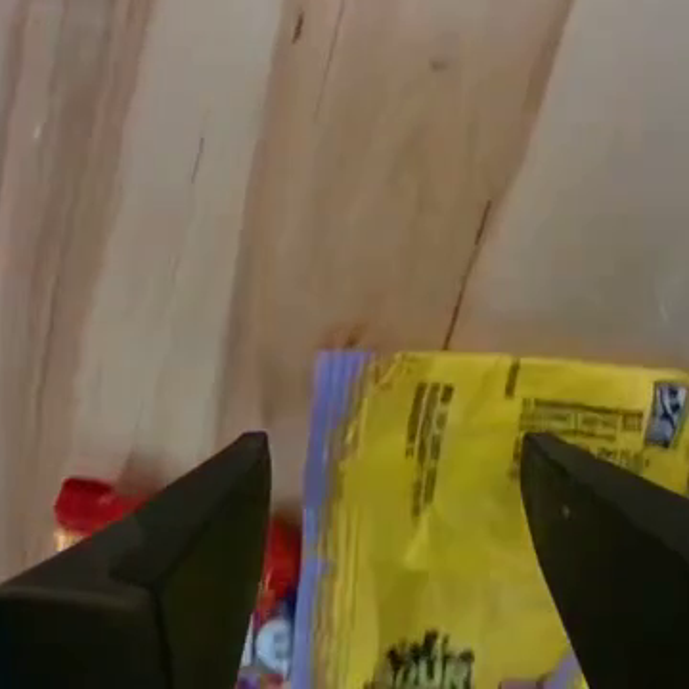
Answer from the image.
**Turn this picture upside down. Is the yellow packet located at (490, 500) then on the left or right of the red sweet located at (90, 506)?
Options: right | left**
left

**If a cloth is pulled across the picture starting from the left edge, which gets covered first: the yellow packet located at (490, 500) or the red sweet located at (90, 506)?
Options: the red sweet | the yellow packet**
the red sweet

